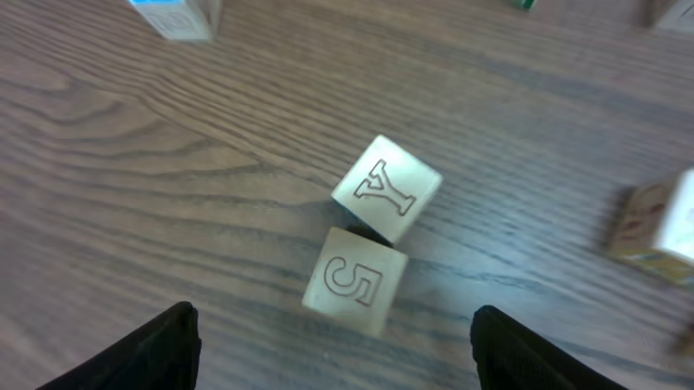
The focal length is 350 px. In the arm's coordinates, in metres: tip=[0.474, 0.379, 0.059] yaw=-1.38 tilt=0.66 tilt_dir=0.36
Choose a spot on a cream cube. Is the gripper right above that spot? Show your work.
Cream cube: pixel (360, 267)
Going straight down, the gripper lands at: (354, 311)
Gap right in the image ≈ 0.003 m
Gap up in the image ≈ 0.015 m
Image right, in the arm's axes = (cos(yaw), sin(yaw)) = (cos(-1.38), sin(-1.38)) = (0.190, -0.982)
Image up, in the arm's axes = (-sin(yaw), cos(yaw)) = (0.982, 0.190)
Move = gap right × image right + gap up × image up = 0.003 × (0.190, -0.982) + 0.015 × (0.982, 0.190) = (0.015, 0.000) m
Goal = tip + move = (0.474, 0.379) + (0.015, 0.000) = (0.489, 0.379) m
Length of the move = √(0.015² + 0.000²) = 0.015 m
Lined up (within 0.02 m)? 0.015 < 0.02, so yes
